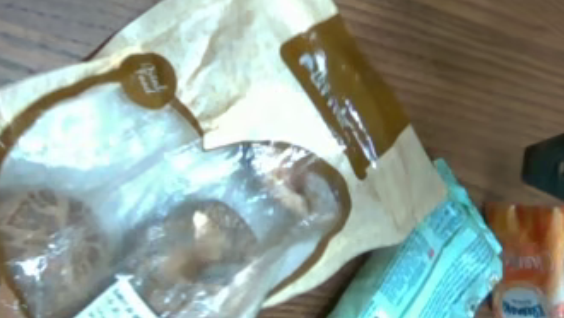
pixel (62, 55) range from camera ... 213mm
lens-to-pixel (359, 29) distance ... 290mm
camera range to pixel (363, 221) ... 260mm
pixel (250, 296) distance from lens ... 228mm
pixel (462, 231) z distance from camera ... 286mm
est. distance pixel (62, 55) to pixel (130, 161) ... 48mm
farther-by pixel (482, 110) vs pixel (130, 161) ... 140mm
